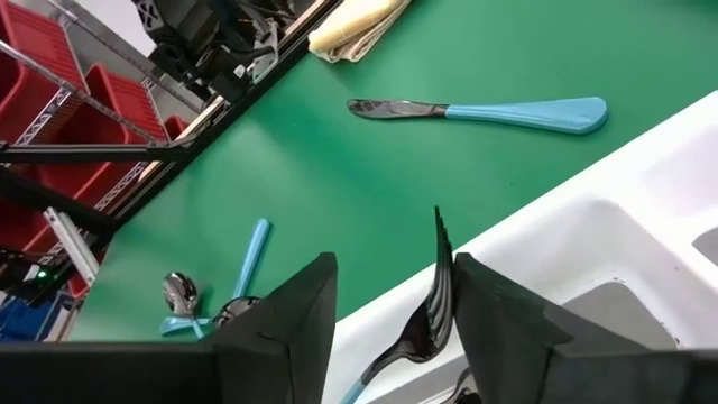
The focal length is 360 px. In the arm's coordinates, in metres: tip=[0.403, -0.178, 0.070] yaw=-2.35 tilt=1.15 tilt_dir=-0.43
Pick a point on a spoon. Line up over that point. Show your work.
Spoon: at (181, 293)
Going straight down, the gripper lands at: (492, 332)
Offset right in the picture: about -0.272 m
Offset up in the picture: about 0.089 m
Picture right, in the arm's axes = (cos(yaw), sin(yaw)) = (cos(-2.35), sin(-2.35)) = (-0.703, -0.711)
Picture up, in the arm's axes = (-sin(yaw), cos(yaw)) = (0.711, -0.703)
Move = offset right * picture right + offset up * picture up = -0.272 * (-0.703, -0.711) + 0.089 * (0.711, -0.703) = (0.254, 0.131) m
Target = tip + move = (0.403, -0.178) + (0.254, 0.131) = (0.657, -0.047) m
Distance to move = sqrt(0.254^2 + 0.131^2) = 0.286 m
Lined up already (within 0.02 m)? 0.286 >= 0.02, so no
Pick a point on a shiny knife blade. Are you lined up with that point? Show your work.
Shiny knife blade: at (367, 108)
Going straight down, the gripper lands at: (492, 332)
Offset right in the picture: about -0.060 m
Offset up in the picture: about 0.199 m
Picture right, in the arm's axes = (cos(yaw), sin(yaw)) = (cos(-2.35), sin(-2.35)) = (-0.703, -0.711)
Picture up, in the arm's axes = (-sin(yaw), cos(yaw)) = (0.711, -0.703)
Move = offset right * picture right + offset up * picture up = -0.060 * (-0.703, -0.711) + 0.199 * (0.711, -0.703) = (0.184, -0.097) m
Target = tip + move = (0.403, -0.178) + (0.184, -0.097) = (0.587, -0.275) m
Distance to move = sqrt(0.184^2 + (-0.097)^2) = 0.208 m
Lined up (within 0.02 m)? 0.208 >= 0.02, so no
